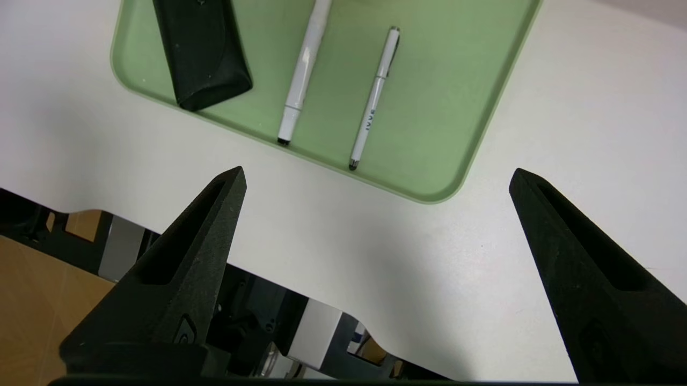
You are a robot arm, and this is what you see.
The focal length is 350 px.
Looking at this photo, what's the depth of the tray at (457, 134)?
About 33.8cm.
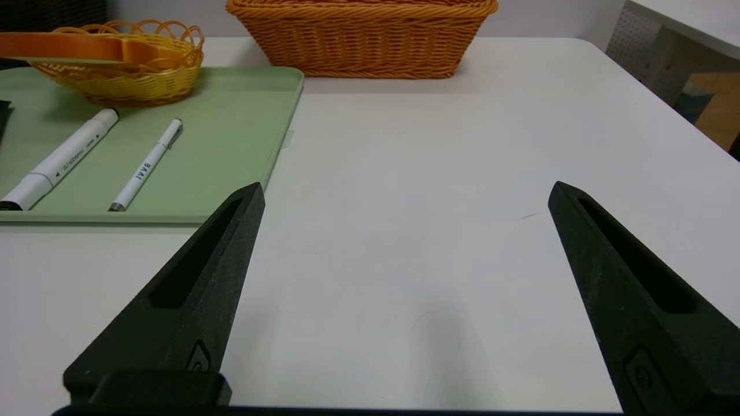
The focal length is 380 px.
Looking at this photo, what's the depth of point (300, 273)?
About 23.3cm.
